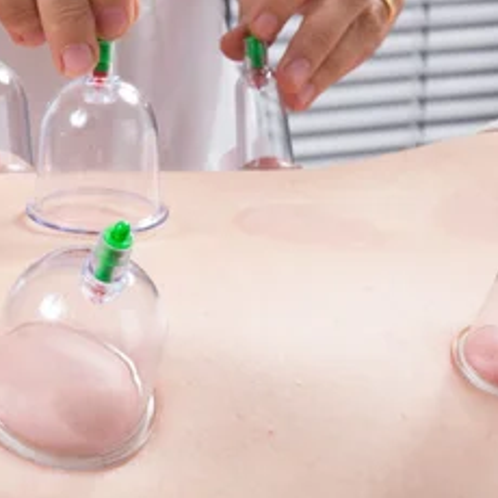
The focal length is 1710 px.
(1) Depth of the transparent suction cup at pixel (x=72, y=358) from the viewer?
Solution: 0.567 metres
